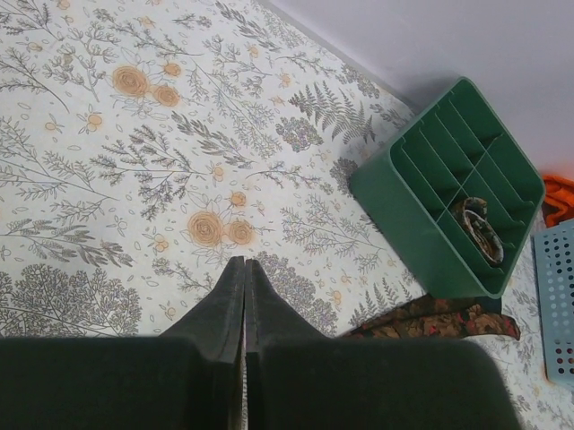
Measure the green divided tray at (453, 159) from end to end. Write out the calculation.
True span ≈ 23.7 cm
Edges: (404, 128), (512, 270)
Span in the image = √((512 − 404)² + (270 − 128)²) = 178 px
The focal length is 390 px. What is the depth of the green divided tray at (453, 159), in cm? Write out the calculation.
Depth = focal length × true span / span in the image = 390 × 23.7 / 178 = 51.9 cm
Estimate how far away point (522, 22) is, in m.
0.527
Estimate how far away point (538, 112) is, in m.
0.652
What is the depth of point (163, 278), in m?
0.369
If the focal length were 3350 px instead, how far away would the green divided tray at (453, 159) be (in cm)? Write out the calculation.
Depth = focal length × true span / span in the image = 3350 × 23.7 / 178 = 446.0 cm
